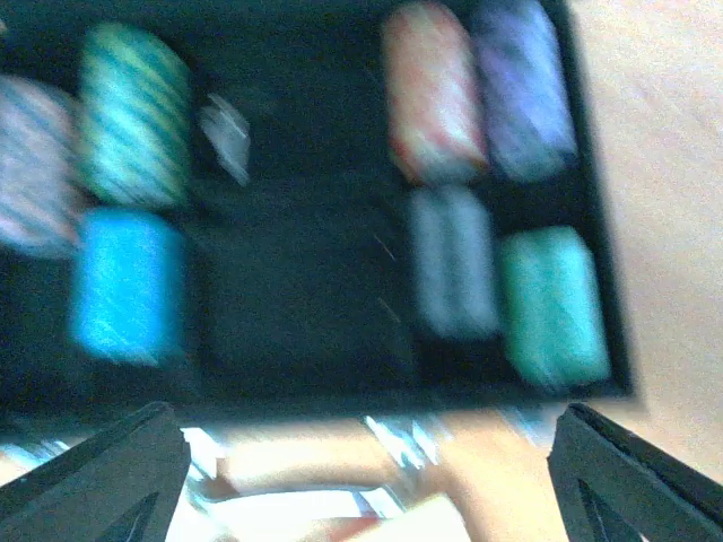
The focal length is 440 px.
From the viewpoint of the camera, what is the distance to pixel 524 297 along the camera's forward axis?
193 mm

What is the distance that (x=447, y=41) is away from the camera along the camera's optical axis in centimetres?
20.8

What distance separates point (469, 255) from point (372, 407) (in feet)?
0.250

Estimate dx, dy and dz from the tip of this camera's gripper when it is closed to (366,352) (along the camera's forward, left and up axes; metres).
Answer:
(0.118, -0.001, -0.006)

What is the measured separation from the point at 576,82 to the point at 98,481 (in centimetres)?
24.1

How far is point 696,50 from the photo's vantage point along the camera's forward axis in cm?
26.2

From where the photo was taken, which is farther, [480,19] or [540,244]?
[480,19]

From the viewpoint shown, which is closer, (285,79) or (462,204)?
(462,204)

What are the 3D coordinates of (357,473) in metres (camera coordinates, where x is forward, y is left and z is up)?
(0.210, 0.002, -0.097)

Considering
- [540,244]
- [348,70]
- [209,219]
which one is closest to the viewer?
[540,244]

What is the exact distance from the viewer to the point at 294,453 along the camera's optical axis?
21.1 centimetres

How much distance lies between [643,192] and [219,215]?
0.229 m

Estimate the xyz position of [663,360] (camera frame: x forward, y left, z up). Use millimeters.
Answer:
(225, -155, -47)

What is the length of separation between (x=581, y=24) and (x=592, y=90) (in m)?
0.045

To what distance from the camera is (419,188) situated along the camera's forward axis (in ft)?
0.715

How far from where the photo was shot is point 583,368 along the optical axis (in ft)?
0.602

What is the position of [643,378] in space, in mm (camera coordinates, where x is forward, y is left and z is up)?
(223, -143, -55)

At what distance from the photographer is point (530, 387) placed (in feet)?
0.622

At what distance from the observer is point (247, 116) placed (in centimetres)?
23.9

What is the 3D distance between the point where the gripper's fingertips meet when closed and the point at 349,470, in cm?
13.1

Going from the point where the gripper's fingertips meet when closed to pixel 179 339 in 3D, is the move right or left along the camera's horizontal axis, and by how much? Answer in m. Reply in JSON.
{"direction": "left", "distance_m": 0.082}

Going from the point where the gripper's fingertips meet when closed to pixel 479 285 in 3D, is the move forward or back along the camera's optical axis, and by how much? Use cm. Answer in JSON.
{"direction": "forward", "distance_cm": 9.4}

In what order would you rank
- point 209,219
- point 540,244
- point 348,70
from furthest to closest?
point 348,70
point 209,219
point 540,244

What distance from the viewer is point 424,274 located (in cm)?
19.7

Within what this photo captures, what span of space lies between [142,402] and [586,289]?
199 millimetres

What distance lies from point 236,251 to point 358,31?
12.7cm

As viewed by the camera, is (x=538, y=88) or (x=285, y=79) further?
(x=285, y=79)
